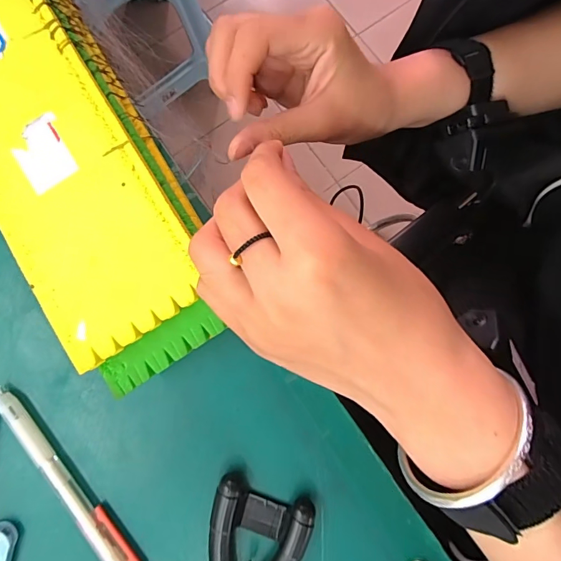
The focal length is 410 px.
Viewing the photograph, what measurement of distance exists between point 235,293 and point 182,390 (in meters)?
0.108

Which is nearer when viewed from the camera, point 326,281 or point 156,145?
point 326,281

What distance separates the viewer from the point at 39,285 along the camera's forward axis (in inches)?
8.00

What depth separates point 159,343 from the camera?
217mm

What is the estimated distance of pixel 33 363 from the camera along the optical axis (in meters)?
0.250

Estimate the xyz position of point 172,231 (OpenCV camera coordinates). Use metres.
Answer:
(-0.055, -0.027, 0.204)

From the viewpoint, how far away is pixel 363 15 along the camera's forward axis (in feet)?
3.793

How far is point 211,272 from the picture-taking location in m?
0.176

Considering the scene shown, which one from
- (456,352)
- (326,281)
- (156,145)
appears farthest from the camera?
(156,145)

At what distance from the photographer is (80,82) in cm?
20.4

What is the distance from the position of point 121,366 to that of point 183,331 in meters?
0.036

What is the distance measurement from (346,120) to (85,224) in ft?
0.524

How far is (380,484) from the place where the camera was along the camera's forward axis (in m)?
0.255

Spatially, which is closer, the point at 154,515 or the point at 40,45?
the point at 40,45

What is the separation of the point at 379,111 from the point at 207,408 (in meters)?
0.212

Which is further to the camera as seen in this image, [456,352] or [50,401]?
[50,401]

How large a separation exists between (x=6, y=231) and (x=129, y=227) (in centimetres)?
6.4

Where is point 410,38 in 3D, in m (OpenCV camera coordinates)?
(0.106, -0.199, 0.311)

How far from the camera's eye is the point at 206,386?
0.840ft

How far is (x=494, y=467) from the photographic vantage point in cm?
18.0

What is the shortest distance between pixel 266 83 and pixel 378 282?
16.5cm

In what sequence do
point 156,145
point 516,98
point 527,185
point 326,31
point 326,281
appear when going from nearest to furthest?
point 326,281
point 326,31
point 156,145
point 516,98
point 527,185

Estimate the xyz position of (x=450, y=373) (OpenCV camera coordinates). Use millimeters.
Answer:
(69, 36, 178)
